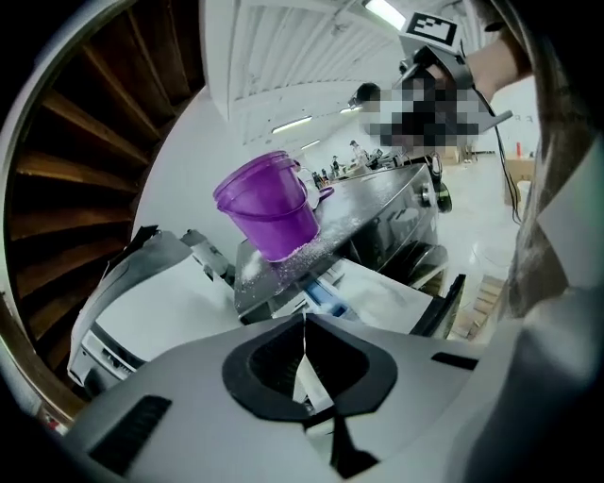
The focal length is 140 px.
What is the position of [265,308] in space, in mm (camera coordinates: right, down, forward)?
(-52, 96, 194)

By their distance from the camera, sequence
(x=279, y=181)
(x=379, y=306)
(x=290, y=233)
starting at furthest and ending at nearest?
(x=290, y=233) → (x=279, y=181) → (x=379, y=306)

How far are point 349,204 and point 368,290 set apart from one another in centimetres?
23.3

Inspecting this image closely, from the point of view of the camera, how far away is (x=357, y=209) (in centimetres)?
28.5

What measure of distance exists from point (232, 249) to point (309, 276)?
1398mm

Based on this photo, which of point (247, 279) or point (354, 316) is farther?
point (247, 279)

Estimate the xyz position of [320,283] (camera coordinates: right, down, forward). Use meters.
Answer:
(0.031, 0.065, 0.226)

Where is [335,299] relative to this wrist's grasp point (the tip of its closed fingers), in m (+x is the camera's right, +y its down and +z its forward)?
(0.041, 0.026, 0.082)

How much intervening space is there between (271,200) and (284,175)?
0.157ft

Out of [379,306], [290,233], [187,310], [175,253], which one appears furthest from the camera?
[175,253]

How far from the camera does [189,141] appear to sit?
3.338 ft

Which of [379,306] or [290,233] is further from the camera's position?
[290,233]

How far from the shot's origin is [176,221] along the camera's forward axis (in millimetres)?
1120

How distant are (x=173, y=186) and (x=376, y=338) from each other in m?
1.719

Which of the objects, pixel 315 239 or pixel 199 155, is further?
pixel 199 155

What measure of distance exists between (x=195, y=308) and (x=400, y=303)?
0.430 meters

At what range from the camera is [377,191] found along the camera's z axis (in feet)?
1.028

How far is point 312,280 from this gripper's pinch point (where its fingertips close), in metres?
0.108

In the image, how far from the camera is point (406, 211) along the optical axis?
0.258 metres

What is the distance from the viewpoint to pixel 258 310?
7.49 inches

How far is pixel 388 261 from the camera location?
25.2 centimetres

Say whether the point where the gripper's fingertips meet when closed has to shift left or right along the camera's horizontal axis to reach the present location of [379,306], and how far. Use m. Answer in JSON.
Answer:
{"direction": "right", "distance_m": 0.083}

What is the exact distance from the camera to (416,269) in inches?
9.90

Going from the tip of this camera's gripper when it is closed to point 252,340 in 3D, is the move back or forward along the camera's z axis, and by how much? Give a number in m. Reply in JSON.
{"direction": "back", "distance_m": 0.044}

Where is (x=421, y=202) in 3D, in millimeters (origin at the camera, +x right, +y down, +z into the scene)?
(293, -101, 280)

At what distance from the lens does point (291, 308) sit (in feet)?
0.681

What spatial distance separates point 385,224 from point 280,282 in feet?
0.687
